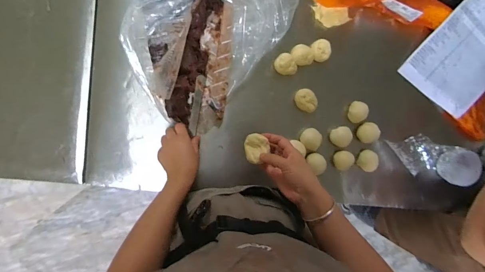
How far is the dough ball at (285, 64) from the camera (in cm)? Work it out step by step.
Endpoints: (273, 66), (297, 66)
Actual size ≈ 5.8 cm
Size in the image = 297 - 273 = 24 px
Focal length ≈ 280 px
Depth = focal length * actual size / size in the image = 280 * 5.8 / 24 = 67.7 cm
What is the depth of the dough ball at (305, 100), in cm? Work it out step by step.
Endpoints: (306, 88), (306, 112)
Actual size ≈ 6.0 cm
Size in the image = 112 - 88 = 24 px
Depth = focal length * actual size / size in the image = 280 * 6.0 / 24 = 70.0 cm
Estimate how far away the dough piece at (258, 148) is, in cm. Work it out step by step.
Endpoints: (257, 133), (257, 164)
Actual size ≈ 6.1 cm
Size in the image = 164 - 133 = 31 px
Depth = focal length * actual size / size in the image = 280 * 6.1 / 31 = 55.1 cm
